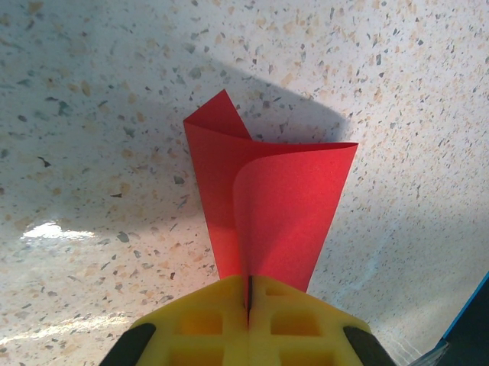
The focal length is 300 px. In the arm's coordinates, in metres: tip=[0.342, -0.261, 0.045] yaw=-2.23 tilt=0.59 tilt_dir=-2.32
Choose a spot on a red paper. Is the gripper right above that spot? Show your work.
Red paper: at (270, 194)
Where the gripper would land: (202, 234)
Offset right in the image: about 0.029 m
Offset up in the image: about 0.012 m
Image right, in the arm's axes = (cos(yaw), sin(yaw)) = (cos(-2.23), sin(-2.23)) = (-0.612, -0.790)
Image up, in the arm's axes = (-sin(yaw), cos(yaw)) = (0.790, -0.612)
Move = offset right * image right + offset up * image up = 0.029 * (-0.612, -0.790) + 0.012 * (0.790, -0.612) = (-0.008, -0.030) m
Goal = tip + move = (0.342, -0.261) + (-0.008, -0.030) = (0.334, -0.291) m
Distance to move = sqrt((-0.008)^2 + (-0.030)^2) = 0.031 m
Lined up (within 0.02 m)? 0.031 >= 0.02, so no
